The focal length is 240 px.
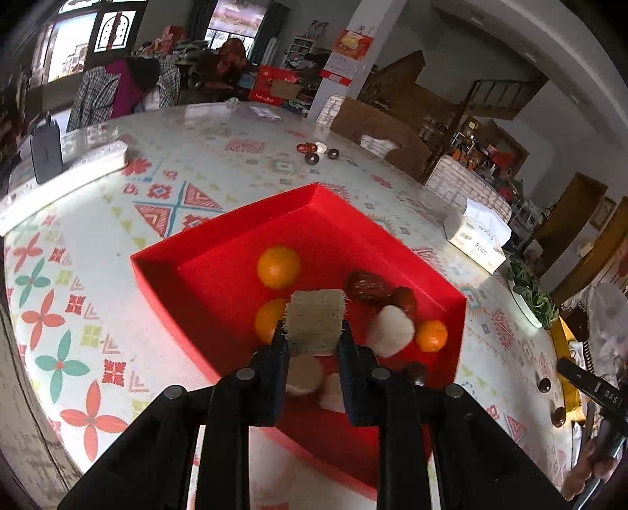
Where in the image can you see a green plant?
[530, 290]

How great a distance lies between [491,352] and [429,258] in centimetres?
17.2

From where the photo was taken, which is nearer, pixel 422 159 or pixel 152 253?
pixel 152 253

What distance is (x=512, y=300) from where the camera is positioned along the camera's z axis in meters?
0.390

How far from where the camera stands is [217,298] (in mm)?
170

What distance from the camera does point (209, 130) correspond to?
0.390m

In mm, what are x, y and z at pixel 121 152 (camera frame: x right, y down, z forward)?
(-250, -145, 214)

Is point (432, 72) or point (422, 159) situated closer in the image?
point (422, 159)

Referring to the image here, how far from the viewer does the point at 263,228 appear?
0.242 m

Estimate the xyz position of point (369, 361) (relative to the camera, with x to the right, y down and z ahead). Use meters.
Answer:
(0.022, 0.038, 0.087)

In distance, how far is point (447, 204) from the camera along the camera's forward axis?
63.2 cm

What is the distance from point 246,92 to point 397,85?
239.7 centimetres

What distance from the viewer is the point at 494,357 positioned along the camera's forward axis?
0.793 ft

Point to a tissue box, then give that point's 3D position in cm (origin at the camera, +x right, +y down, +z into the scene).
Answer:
(477, 243), at (31.9, -4.1, 39.1)

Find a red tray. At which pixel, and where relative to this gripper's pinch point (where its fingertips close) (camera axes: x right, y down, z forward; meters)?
(165, 270), offset (-0.113, -0.030, 0.030)

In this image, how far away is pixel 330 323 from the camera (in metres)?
0.111

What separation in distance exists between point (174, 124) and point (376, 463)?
0.588 metres

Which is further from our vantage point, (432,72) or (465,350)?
(432,72)

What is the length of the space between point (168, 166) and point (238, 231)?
17.2 cm

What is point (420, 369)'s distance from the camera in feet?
0.523
